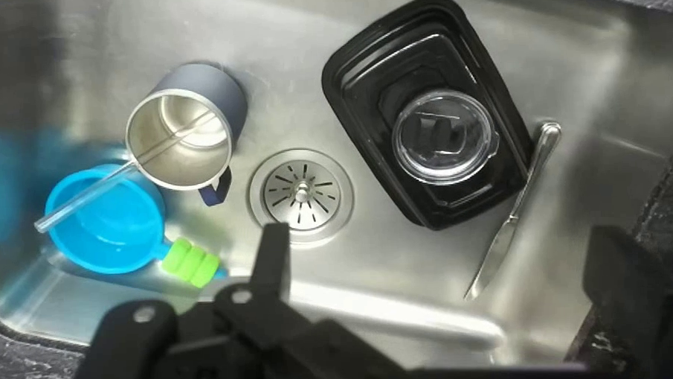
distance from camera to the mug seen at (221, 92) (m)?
About 0.495 m from the camera.
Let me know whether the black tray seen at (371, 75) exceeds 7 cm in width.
yes
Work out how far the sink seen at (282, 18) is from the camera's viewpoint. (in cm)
I'd say 51.6 cm.
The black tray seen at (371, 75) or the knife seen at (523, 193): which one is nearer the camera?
That would be the black tray.
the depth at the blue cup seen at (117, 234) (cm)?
Close to 59.7 cm.
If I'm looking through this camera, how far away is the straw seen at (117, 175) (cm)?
54.5 cm from the camera.
